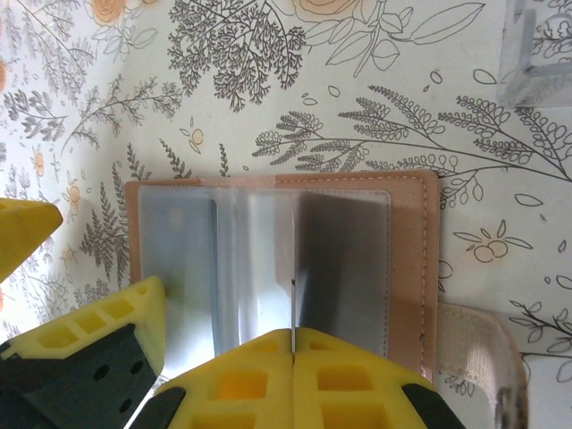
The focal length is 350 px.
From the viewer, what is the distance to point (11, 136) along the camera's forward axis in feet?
0.951

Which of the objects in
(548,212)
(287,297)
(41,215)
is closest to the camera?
(548,212)

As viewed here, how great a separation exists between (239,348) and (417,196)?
6.9 cm

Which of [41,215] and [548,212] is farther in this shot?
[41,215]

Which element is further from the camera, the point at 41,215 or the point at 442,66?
the point at 41,215

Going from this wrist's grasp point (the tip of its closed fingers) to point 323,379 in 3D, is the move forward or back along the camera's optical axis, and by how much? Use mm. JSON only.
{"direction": "back", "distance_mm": 23}

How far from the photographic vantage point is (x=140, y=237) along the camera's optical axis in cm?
18.7

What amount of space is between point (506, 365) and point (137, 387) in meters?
0.133

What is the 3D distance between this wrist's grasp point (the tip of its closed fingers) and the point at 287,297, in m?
0.044

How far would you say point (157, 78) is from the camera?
180 mm

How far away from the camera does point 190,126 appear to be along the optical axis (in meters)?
0.168

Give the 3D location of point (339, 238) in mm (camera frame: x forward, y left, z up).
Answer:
(123, -18, -8)

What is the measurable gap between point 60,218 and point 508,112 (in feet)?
0.774

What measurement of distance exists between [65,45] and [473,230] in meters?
0.268

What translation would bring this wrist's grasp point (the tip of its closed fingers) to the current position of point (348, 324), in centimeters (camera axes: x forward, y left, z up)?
(2.9, -2.0, -0.3)

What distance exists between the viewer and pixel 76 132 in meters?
0.229

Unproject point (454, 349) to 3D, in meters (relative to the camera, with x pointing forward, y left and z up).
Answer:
(0.107, -0.051, -0.042)

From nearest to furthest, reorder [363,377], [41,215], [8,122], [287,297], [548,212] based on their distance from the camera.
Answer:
[363,377] → [548,212] → [287,297] → [41,215] → [8,122]

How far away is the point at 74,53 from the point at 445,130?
236 mm

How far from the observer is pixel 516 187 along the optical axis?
96mm

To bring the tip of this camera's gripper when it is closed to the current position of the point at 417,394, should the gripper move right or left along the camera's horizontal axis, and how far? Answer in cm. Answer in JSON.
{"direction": "right", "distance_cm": 2.1}

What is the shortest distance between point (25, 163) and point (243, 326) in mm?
246

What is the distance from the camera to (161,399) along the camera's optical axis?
6.0cm

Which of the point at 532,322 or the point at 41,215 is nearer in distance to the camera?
the point at 532,322

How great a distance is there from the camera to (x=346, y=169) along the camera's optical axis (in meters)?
0.124

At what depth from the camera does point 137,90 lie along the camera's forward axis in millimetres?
190

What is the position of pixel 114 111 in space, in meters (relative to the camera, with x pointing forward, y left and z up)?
(0.203, 0.102, 0.060)
